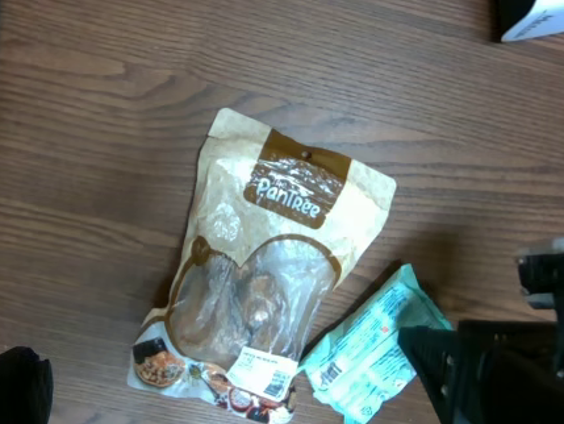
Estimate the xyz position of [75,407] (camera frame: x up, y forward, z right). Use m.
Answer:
(-0.164, 0.340, -0.173)

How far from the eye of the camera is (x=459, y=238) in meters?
0.379

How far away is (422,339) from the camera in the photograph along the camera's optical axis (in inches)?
12.26

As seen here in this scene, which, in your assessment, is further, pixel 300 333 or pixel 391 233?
pixel 391 233

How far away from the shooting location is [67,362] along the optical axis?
1.105 ft

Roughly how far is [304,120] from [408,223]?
124 mm

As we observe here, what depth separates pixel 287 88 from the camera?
1.137 ft

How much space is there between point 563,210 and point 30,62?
1.510 feet

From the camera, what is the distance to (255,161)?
12.92 inches

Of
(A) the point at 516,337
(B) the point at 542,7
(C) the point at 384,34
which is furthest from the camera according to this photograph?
(C) the point at 384,34

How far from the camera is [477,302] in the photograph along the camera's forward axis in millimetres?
386

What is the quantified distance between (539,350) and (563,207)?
0.185 meters

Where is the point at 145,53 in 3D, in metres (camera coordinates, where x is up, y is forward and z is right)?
(0.124, 0.328, -0.107)

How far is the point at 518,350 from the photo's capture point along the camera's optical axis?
265 millimetres

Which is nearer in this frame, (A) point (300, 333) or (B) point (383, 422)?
(A) point (300, 333)

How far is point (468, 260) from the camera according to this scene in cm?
38.2

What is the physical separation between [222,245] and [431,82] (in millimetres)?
218

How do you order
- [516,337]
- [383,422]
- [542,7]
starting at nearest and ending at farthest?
[516,337], [542,7], [383,422]

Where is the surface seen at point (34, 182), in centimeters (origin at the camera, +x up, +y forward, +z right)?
(2.3, 32.2, -19.5)

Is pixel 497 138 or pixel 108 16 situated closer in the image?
pixel 108 16

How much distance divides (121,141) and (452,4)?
29.1 cm

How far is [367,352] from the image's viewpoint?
0.346m

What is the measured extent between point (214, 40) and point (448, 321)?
30.9 cm
